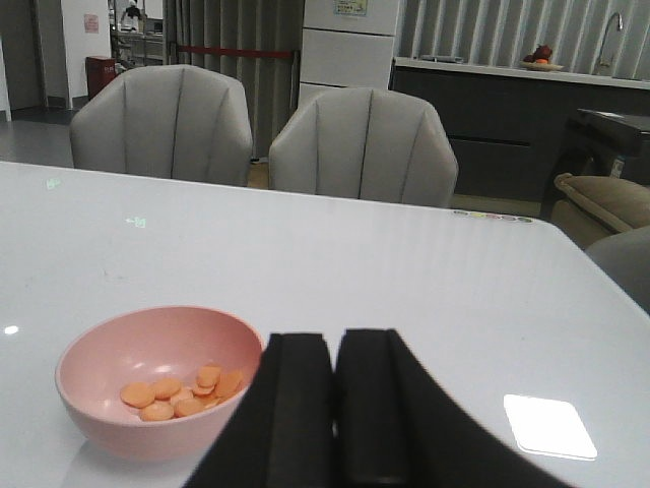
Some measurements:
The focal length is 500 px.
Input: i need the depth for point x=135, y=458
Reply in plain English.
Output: About 12.0 in.
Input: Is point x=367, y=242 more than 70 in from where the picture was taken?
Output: no
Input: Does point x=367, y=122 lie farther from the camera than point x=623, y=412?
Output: yes
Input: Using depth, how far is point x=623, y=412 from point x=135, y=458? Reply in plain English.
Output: I get 15.1 in.
